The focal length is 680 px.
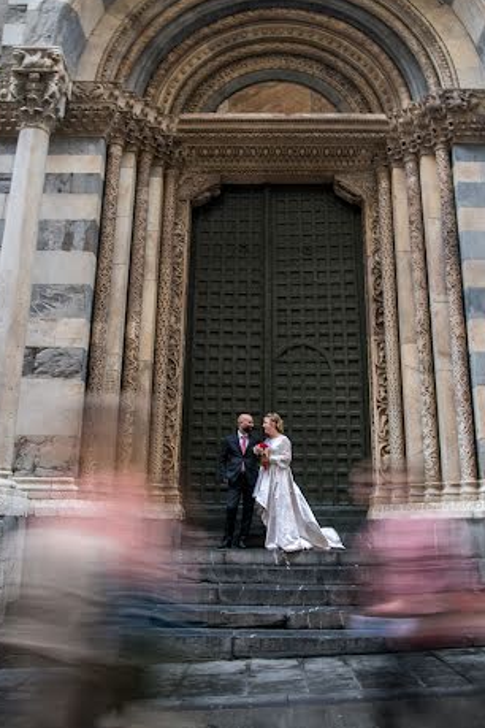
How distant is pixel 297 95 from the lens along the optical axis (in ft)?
33.8

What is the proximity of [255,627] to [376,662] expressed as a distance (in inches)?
51.1

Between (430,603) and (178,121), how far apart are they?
7940 mm

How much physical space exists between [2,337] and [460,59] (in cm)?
688

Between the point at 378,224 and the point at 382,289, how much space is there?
1026 mm

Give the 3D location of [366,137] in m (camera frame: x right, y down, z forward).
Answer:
(1.80, -3.27, 9.60)

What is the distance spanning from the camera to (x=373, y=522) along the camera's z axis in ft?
27.9

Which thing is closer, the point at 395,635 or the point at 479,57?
the point at 395,635

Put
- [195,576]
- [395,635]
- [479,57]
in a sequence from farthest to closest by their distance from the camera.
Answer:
[479,57], [195,576], [395,635]

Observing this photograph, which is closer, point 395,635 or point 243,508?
point 395,635

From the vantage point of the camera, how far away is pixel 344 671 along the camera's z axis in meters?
5.32

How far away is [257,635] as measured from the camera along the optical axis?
6092 mm

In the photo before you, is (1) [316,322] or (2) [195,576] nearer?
(2) [195,576]

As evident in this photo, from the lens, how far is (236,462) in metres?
8.26

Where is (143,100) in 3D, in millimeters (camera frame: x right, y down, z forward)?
(-1360, -3613, 9232)

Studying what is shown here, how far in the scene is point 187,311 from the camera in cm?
976

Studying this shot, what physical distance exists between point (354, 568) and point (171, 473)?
2718 millimetres

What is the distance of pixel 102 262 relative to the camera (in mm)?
8548

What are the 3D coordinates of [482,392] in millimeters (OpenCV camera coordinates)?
(2758, 327, 7741)

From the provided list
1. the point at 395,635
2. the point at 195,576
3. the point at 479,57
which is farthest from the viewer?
the point at 479,57

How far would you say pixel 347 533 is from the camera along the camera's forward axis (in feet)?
28.6

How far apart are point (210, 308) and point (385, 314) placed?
8.30ft

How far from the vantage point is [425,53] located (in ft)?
30.1
